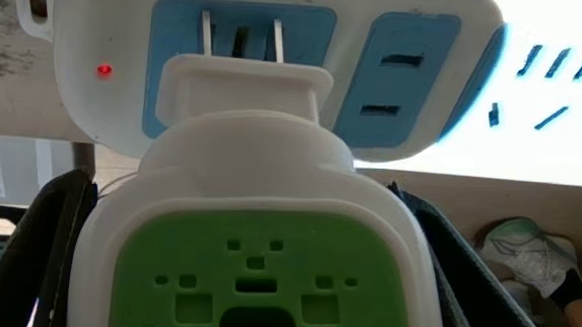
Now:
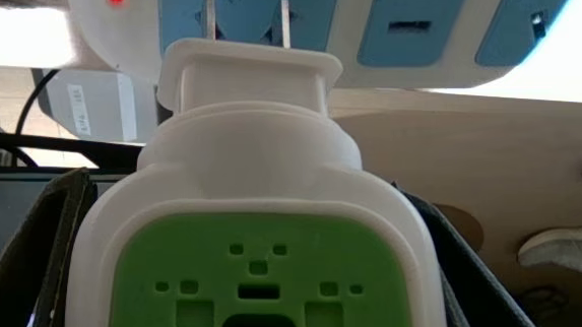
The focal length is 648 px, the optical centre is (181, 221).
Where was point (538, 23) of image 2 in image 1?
[493, 112]
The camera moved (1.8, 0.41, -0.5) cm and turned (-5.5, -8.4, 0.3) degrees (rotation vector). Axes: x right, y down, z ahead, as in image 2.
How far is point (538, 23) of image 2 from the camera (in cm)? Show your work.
In image 1: (493, 112)
Lens distortion: small
With the camera's turn undone = (493, 112) rotated by (5.5, 8.4, -0.3) degrees = (628, 32)
Disparity in x = 628 − 538 = 90 px
Pixels from centre = 628 − 181 = 447 px
Depth = (focal length × move right − pixels from centre × move ahead) ÷ disparity = (648 × 1.8 − 447 × (-0.5)) ÷ 90 = (1166.4 − (-223.5)) ÷ 90 = 1389.9 ÷ 90 = 15.4 cm
